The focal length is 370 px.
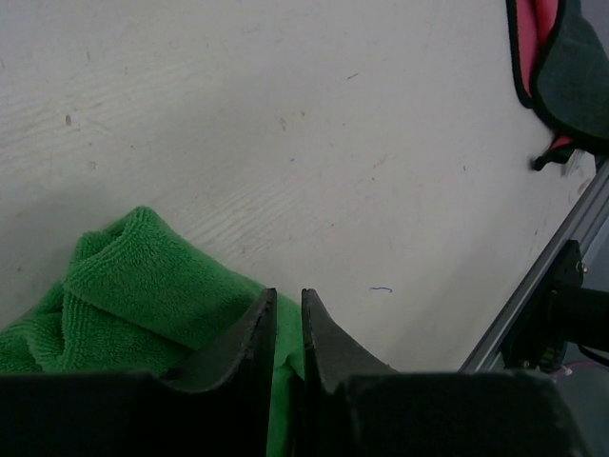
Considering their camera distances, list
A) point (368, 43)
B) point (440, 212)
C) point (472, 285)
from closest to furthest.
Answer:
point (368, 43) < point (440, 212) < point (472, 285)

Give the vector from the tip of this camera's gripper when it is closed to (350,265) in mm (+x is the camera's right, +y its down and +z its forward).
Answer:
(34, -2, 96)

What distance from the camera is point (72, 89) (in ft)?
0.474

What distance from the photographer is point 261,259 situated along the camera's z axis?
0.203 metres

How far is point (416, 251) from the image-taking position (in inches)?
11.29

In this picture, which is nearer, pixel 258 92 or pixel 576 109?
pixel 258 92

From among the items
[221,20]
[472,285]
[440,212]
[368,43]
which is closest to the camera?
[221,20]

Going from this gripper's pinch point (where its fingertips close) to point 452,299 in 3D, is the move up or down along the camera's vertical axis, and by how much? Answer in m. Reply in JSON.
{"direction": "down", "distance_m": 0.035}

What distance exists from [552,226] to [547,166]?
0.075 metres

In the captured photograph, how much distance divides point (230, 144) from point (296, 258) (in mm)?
74

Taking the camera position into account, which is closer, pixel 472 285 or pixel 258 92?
pixel 258 92

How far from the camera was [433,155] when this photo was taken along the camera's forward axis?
0.951 ft

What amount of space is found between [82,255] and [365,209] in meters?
0.169

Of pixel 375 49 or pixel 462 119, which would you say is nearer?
pixel 375 49

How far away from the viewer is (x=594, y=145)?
16.17 inches

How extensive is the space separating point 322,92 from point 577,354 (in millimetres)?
517

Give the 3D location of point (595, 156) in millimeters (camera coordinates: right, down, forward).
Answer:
(429, -113, 552)

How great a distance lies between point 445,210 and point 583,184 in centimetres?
33.0

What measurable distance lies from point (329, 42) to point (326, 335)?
7.36 inches

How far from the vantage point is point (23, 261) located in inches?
5.49

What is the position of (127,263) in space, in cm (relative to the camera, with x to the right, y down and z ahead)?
(-6.3, 1.1, 12.7)

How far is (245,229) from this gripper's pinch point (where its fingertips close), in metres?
0.060

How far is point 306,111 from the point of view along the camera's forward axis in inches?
8.40

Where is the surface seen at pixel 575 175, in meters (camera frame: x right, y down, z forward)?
(0.345, -0.073, 0.478)

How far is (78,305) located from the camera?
0.414ft

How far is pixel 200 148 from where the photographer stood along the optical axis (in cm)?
17.8

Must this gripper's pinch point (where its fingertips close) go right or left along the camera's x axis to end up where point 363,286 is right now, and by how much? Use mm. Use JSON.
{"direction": "right", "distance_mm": 44}
